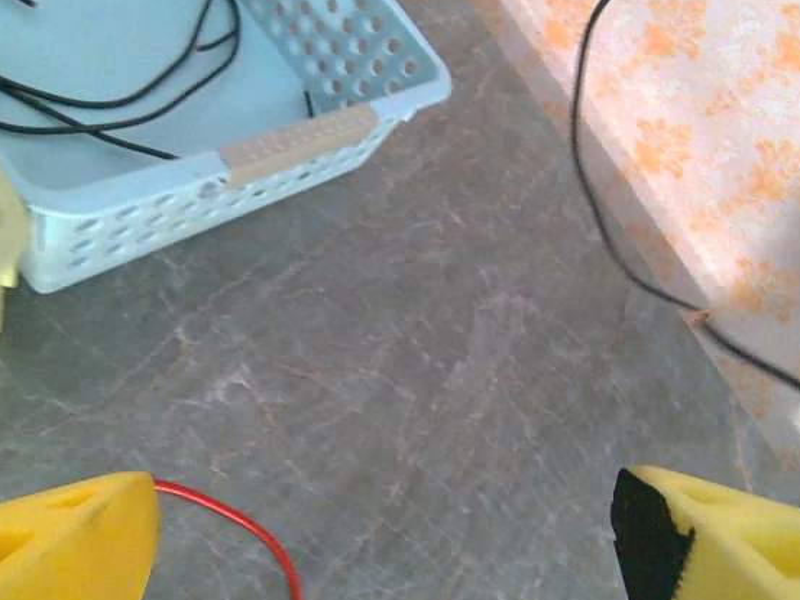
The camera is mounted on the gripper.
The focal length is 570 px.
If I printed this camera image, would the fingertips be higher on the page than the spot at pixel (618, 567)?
yes
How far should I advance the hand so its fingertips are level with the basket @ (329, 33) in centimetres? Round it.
28 cm
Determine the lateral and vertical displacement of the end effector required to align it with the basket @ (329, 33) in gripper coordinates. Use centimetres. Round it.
left 3 cm and up 6 cm
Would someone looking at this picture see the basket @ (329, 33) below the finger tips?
no
